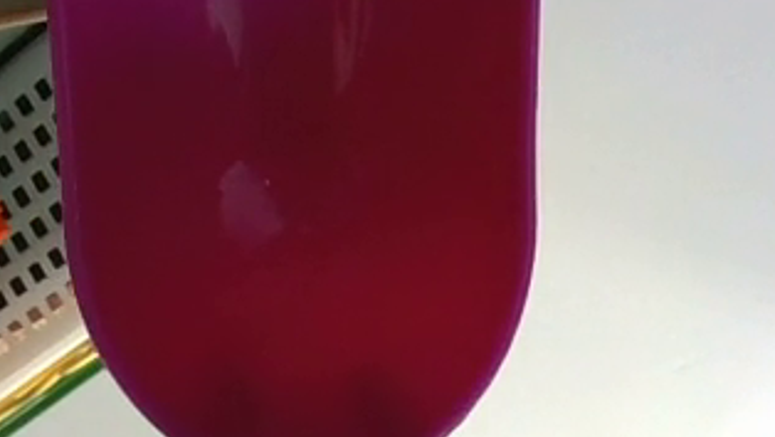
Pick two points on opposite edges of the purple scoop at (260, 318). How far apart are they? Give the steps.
Real span ≈ 5.1 cm
Endpoints: (87, 318), (517, 318)
Span in the image = 517 − 87 = 430 px
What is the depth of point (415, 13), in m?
0.108
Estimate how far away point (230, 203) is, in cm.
11.1
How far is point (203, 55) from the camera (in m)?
0.107
